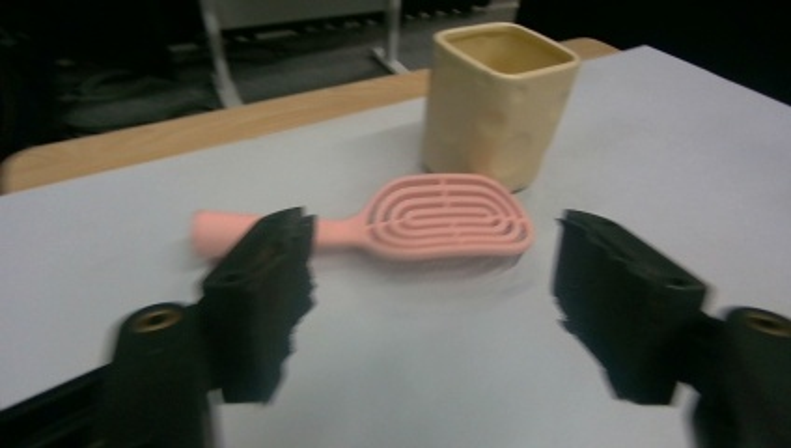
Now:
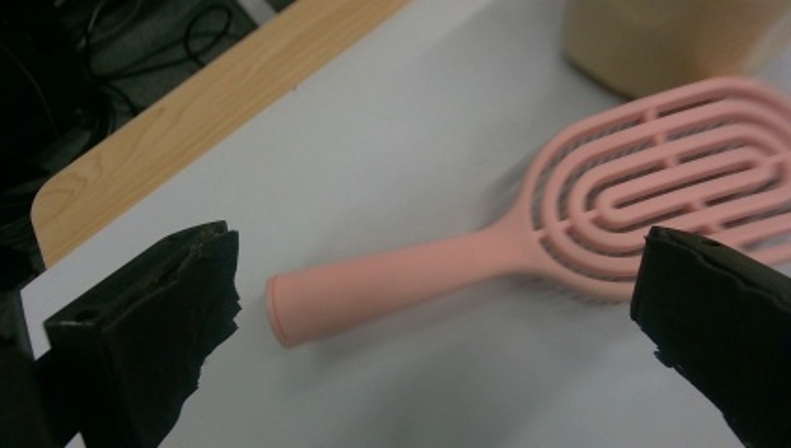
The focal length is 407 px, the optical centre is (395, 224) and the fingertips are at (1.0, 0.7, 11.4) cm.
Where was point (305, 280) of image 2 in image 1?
[218, 216]
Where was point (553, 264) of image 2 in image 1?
[371, 241]
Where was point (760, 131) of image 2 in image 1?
[492, 203]
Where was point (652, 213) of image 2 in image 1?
[430, 224]
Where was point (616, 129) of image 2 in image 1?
[424, 184]
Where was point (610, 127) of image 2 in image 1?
[421, 183]
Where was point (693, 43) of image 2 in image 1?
[466, 153]
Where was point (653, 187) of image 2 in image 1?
[435, 214]
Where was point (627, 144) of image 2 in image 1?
[427, 192]
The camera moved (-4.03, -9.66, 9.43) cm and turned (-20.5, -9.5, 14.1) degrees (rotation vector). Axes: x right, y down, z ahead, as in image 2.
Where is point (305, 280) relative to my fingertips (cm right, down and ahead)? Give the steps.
Same point in image 1: (218, 216)
Lens distortion: small
Corrected for the turn = (218, 216) rotated by (20.5, 9.5, -14.1) degrees = (272, 106)
Disparity in y = 106 - 280 = -174 px
Pixels from centre = 106 - 224 = -118 px
Depth = (focal length * move down - pixels from centre * move ahead) / disparity = (407 * (-9.66) - (-118) * 9.43) / (-174) = (-3931.62 - (-1112.74)) / (-174) = -2818.88 / (-174) = 16.2 cm
Right of the camera = (x - centre x) * depth / focal length = (305 - 395) * 16.2 / 407 = -3.6 cm
Down from the camera = (y - centre y) * depth / focal length = (280 - 224) * 16.2 / 407 = 2.2 cm
From the fingertips = (right, down, depth) - fingertips = (-3.6, 2.2, 16.2) - (1.0, 0.7, 11.4) = (-4.6, 1.5, 4.8) cm
Is that point where the fingertips would close? no
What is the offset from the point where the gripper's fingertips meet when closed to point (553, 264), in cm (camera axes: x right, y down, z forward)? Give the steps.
Same point in image 1: (371, 241)
Lens distortion: small
Corrected for the turn = (371, 241) rotated by (20.5, 9.5, -14.1) degrees = (426, 89)
Disparity in y = 89 - 264 = -175 px
Pixels from centre = 89 - 224 = -135 px
Depth = (focal length * move down - pixels from centre * move ahead) / disparity = (407 * (-9.66) - (-135) * 9.43) / (-175) = (-3931.62 - (-1273.05)) / (-175) = -2658.57 / (-175) = 15.2 cm
Right of the camera = (x - centre x) * depth / focal length = (553 - 395) * 15.2 / 407 = 5.9 cm
Down from the camera = (y - centre y) * depth / focal length = (264 - 224) * 15.2 / 407 = 1.5 cm
From the fingertips = (right, down, depth) - fingertips = (5.9, 1.5, 15.2) - (1.0, 0.7, 11.4) = (4.9, 0.8, 3.8) cm
Is that point where the fingertips would close? no
